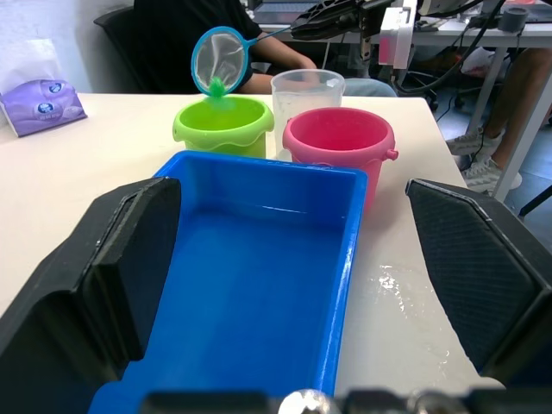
From where this photo was taken, how far away is the green fish at (214,86)? Use cm.
It's roughly 41.1 cm from the lens.
Which sits further from the lens, the spot at (296,342) or the spot at (446,271)?
That would be the spot at (296,342).
How far off is the spot at (254,306) from whoever took this picture? Use cm.
27.8 cm.
Can you tell how far the spot at (511,382) is from the camera? Use cm.
Depth: 6.3 cm.
Distance of the spot at (388,144) from the lens? Use cm.
Roughly 33.1 cm from the viewpoint.
what depth is the spot at (421,202) at
Use cm.
Roughly 9.1 cm from the viewpoint.
